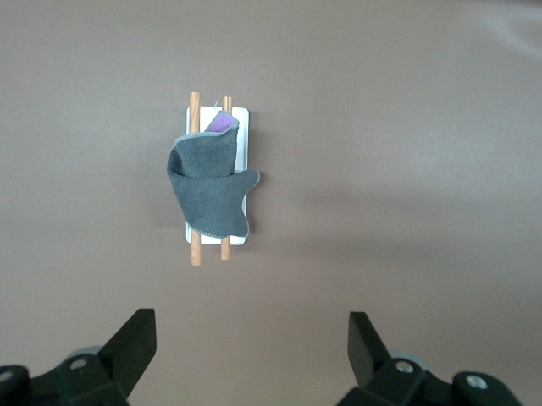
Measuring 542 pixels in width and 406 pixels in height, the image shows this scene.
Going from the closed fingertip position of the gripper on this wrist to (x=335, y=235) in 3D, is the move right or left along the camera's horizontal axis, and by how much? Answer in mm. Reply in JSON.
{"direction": "right", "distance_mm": 125}

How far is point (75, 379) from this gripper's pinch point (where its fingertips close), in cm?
8.4

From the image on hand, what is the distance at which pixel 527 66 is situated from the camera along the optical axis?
57.7 cm

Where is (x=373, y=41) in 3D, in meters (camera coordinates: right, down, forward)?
(0.173, -0.285, 0.564)

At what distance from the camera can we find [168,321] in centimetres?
61.6

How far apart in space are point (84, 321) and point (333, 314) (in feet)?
1.54

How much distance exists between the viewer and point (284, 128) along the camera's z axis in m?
0.58

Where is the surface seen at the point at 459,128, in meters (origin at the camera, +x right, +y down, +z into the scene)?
(0.335, -0.140, 0.587)

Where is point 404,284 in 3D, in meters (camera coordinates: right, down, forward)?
(0.248, 0.148, 0.620)

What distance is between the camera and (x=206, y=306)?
2.016ft

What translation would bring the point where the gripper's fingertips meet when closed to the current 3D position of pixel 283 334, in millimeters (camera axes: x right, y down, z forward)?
(29, 182, 461)

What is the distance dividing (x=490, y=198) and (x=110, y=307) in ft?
2.42

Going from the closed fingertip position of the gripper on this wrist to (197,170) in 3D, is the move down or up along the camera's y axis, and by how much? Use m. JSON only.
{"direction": "up", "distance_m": 0.112}

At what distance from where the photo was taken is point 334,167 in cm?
59.0

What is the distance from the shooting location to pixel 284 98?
1.875ft

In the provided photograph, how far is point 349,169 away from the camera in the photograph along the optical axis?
591 millimetres

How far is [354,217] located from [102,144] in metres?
0.47

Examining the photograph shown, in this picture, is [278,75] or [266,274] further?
[266,274]

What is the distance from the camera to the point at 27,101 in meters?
0.56

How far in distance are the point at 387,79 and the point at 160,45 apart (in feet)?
1.30

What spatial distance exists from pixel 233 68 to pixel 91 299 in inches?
19.40

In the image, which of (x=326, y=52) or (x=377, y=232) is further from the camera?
(x=377, y=232)

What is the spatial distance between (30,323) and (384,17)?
0.84m

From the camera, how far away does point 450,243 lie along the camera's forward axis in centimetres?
61.3
